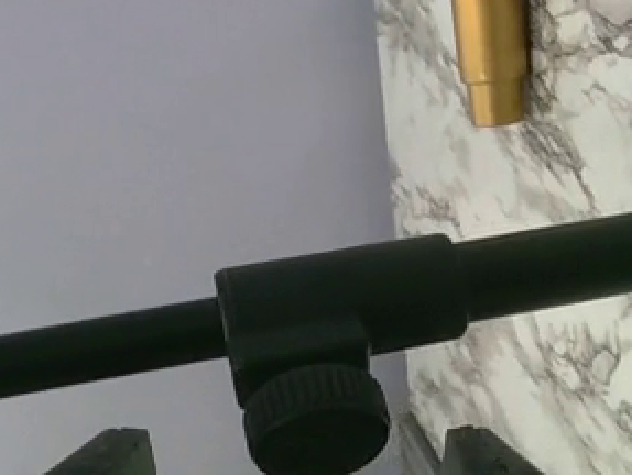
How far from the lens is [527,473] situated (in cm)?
10.9

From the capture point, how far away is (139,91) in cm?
72.0

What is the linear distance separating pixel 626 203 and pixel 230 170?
46.1 centimetres

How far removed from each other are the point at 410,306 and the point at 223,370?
67.8 centimetres

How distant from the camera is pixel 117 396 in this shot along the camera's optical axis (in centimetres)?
78.3

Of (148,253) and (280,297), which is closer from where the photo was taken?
(280,297)

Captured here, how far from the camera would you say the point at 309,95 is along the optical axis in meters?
0.740

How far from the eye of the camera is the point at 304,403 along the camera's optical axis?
0.124 m

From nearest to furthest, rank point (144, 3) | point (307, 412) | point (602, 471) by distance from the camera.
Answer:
point (307, 412) → point (602, 471) → point (144, 3)

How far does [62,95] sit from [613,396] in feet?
1.688

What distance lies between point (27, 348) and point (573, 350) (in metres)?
0.305

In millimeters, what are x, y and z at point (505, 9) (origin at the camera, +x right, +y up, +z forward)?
(82, 98, 384)

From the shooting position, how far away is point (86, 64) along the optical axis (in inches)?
27.92

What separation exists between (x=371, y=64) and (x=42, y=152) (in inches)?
11.02

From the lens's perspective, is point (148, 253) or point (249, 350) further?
point (148, 253)

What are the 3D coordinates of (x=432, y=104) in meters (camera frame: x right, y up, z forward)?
(0.075, 0.085, 0.568)

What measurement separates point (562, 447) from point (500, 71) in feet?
0.611

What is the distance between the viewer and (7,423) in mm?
771

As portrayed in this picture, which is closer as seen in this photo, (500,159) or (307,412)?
(307,412)

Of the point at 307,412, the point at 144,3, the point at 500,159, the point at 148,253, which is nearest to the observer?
the point at 307,412

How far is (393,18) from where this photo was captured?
0.635m

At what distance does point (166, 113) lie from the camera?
2.384 feet

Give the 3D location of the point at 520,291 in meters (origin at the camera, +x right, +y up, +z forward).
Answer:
(0.034, -0.009, 0.141)
